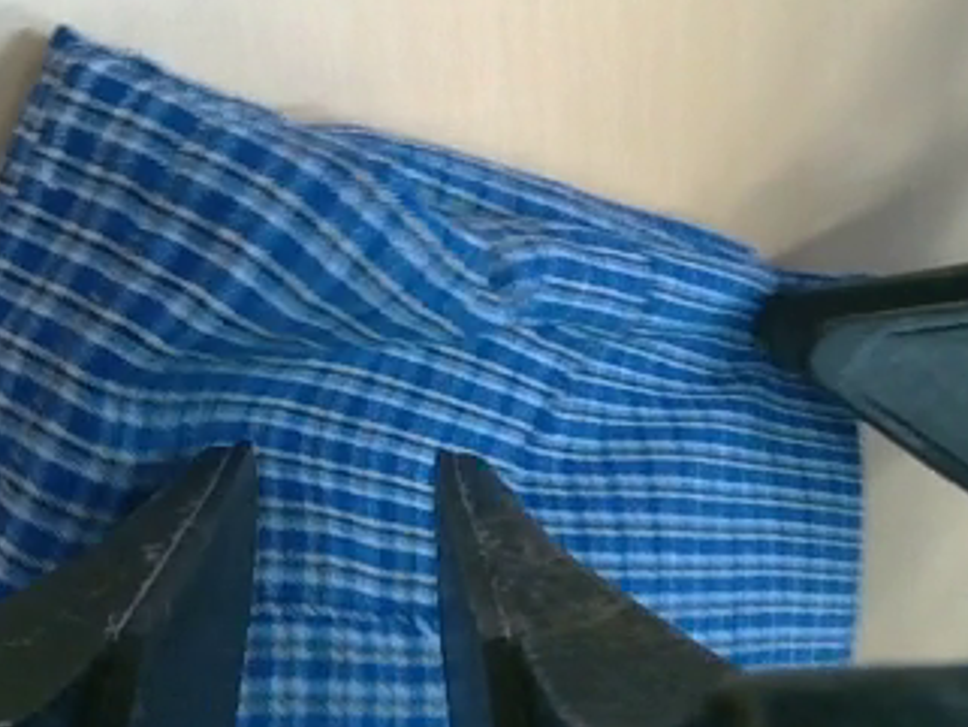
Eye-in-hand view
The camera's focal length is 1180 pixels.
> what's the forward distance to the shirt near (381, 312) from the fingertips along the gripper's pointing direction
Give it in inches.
1 in
